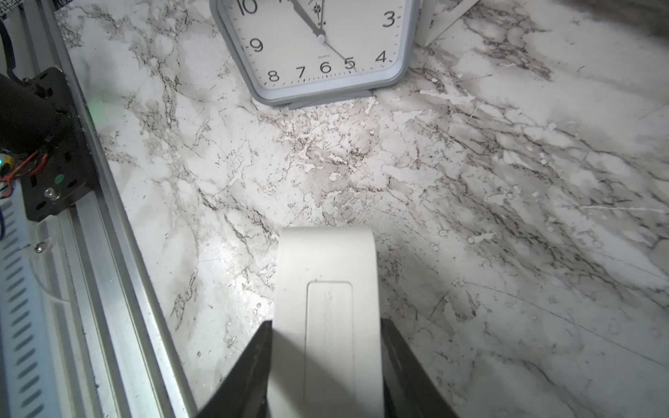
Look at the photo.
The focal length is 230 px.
[request] Could you estimate how far the small white clock at (328, 52) is from the camera?
A) 414 mm
B) 210 mm
[reply] B
[request] What's the distance to pixel (99, 242) from the camera position?
A) 689 mm
B) 395 mm
C) 226 mm
D) 1203 mm
[reply] C
[request] How far does the camera sit from pixel (330, 346)?
A) 228 mm
B) 50 mm
C) 137 mm
D) 83 mm
[reply] D
[request] What is the distance between the camera and pixel (306, 73)?
A) 808 mm
B) 226 mm
C) 428 mm
[reply] B
[request] Distance between the small white clock at (328, 52) and pixel (172, 386) please
A) 410 mm
B) 597 mm
C) 281 mm
D) 193 mm
[reply] C
[request] I'd like the distance from the camera to pixel (595, 66).
A) 456 mm
B) 213 mm
[reply] B
